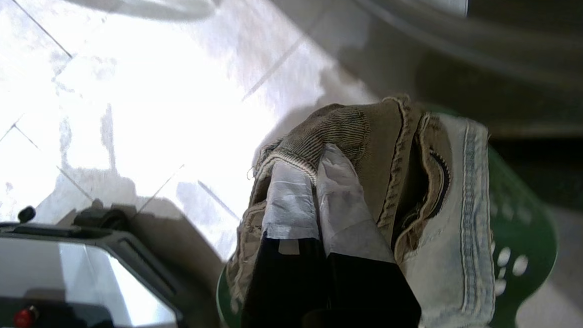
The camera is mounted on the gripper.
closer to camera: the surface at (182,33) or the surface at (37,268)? The surface at (37,268)
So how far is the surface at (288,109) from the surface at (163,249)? About 16.4 inches
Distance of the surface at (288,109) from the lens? About 27.5 inches
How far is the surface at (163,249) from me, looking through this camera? About 28.0 inches
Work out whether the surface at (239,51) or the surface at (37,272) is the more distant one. The surface at (239,51)
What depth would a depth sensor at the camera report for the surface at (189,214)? About 27.8 inches
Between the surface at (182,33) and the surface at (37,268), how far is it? About 20.1 inches
